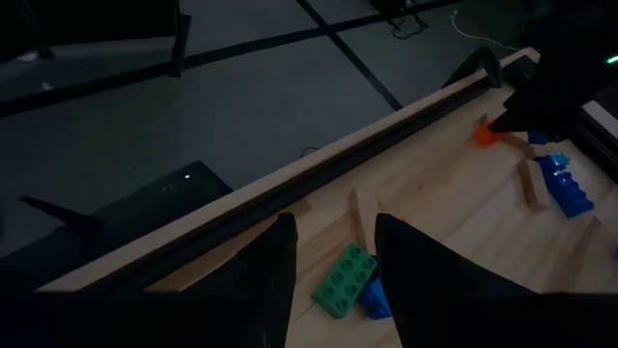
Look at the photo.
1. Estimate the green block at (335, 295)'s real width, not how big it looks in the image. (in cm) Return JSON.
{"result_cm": 3.1}
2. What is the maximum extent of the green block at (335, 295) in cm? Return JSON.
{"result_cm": 6.4}
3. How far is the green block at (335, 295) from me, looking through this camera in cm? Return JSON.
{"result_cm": 27.7}
